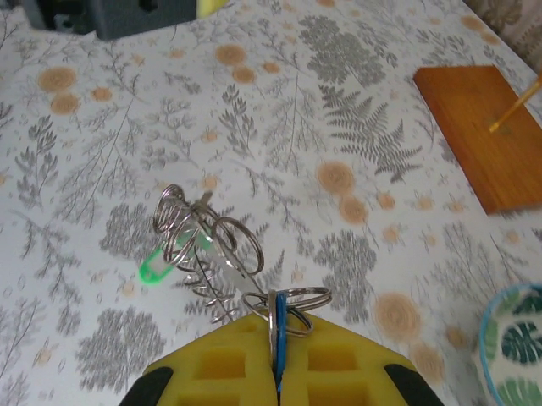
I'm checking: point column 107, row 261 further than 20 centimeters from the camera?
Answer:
Yes
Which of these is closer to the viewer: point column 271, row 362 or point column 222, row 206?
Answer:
Point column 271, row 362
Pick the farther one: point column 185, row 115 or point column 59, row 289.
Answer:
Point column 185, row 115
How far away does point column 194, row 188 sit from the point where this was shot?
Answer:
32 centimeters
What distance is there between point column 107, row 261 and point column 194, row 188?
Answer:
10 centimeters
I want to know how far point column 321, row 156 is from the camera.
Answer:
36 centimeters
